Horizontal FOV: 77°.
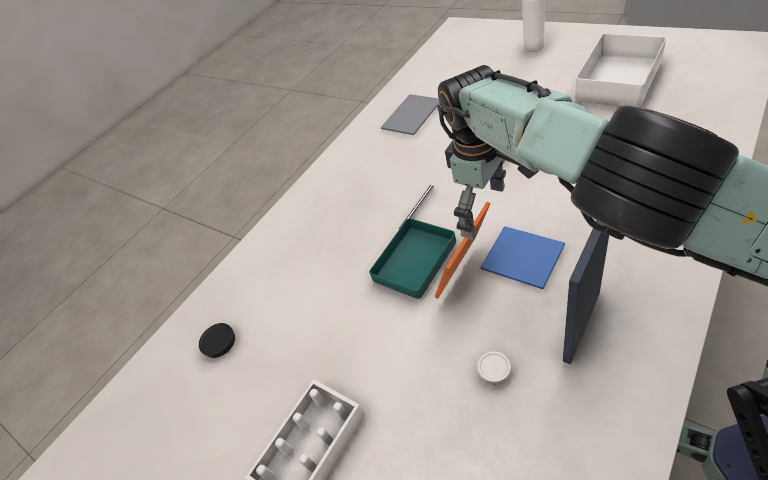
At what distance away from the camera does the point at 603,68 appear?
1429 mm

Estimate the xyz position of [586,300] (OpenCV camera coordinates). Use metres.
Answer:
(0.338, 0.101, 0.813)

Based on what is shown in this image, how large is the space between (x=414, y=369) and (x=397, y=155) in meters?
0.664

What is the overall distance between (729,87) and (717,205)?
45.03 inches

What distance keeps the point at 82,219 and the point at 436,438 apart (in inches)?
110.77

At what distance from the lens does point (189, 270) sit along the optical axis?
2.381m

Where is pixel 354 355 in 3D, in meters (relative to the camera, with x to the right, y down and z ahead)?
(-0.060, 0.235, 0.990)

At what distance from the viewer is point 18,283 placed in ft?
8.605

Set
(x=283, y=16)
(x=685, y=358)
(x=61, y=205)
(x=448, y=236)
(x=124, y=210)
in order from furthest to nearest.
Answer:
(x=283, y=16)
(x=61, y=205)
(x=124, y=210)
(x=448, y=236)
(x=685, y=358)

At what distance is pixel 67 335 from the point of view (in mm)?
2279

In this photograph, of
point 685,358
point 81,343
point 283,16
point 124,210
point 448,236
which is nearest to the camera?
point 685,358

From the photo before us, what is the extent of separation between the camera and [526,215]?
1130mm

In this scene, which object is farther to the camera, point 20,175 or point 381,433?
point 20,175

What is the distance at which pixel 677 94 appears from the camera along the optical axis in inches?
50.59

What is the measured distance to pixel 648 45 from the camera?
138.1 centimetres

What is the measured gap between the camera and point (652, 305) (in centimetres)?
91.4

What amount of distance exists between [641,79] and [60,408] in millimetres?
2441

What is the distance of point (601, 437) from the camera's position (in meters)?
0.786

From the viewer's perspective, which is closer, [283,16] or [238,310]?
[238,310]

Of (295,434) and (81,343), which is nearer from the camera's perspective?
(295,434)

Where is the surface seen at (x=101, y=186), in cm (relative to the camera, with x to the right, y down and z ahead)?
(-178.9, -33.9, 308.1)

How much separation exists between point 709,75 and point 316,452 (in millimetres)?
1361

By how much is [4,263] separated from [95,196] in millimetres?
602
